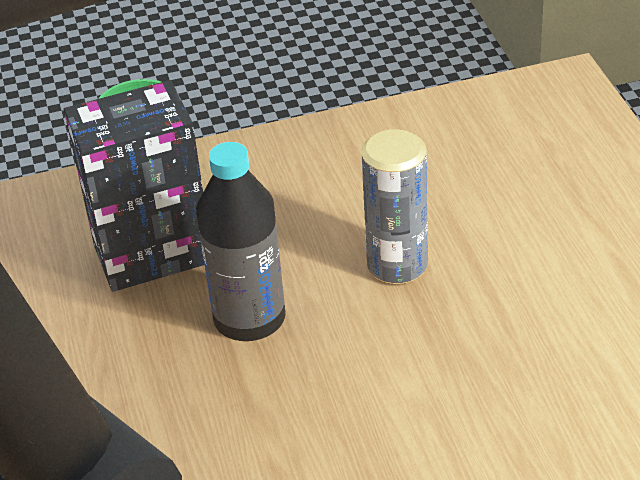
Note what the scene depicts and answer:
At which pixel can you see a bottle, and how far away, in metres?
(240, 248), 1.140 metres

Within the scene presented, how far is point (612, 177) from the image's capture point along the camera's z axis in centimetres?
133.8

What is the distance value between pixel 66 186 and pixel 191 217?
0.621ft

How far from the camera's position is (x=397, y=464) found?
3.626 feet

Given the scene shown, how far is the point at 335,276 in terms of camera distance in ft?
4.14

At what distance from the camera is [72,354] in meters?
1.21

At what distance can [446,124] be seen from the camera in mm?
1410

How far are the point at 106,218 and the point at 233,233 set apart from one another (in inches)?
5.41

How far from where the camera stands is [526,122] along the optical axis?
55.33 inches

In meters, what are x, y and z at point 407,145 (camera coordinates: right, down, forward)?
(0.071, -0.077, 1.177)

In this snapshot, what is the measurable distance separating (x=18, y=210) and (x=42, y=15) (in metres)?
0.68

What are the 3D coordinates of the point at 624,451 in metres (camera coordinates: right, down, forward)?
(0.232, 0.161, 1.102)

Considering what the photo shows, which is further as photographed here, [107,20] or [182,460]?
[107,20]

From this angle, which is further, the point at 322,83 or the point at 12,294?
the point at 322,83

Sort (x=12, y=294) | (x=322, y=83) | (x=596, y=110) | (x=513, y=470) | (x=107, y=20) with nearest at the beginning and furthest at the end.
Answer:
(x=12, y=294), (x=513, y=470), (x=596, y=110), (x=322, y=83), (x=107, y=20)

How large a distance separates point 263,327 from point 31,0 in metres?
0.57

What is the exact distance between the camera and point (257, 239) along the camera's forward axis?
3.741 ft

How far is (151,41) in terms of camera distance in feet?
9.39
